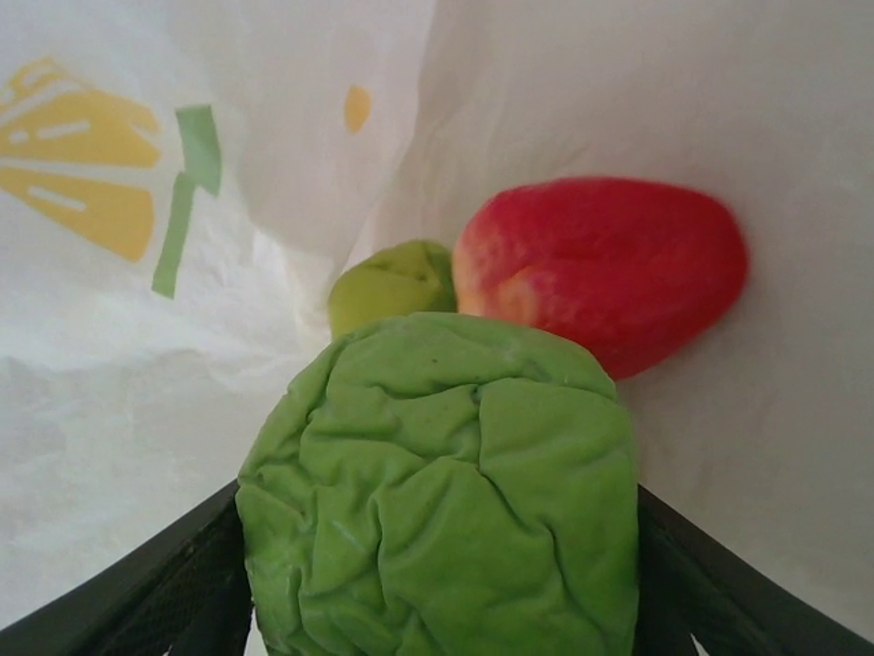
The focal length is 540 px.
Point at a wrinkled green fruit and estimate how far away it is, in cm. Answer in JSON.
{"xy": [437, 492], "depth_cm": 7.4}
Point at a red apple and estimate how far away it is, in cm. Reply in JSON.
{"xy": [601, 274], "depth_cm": 11.9}
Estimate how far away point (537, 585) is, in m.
0.072
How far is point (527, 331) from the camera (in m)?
0.092
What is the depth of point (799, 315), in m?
0.117
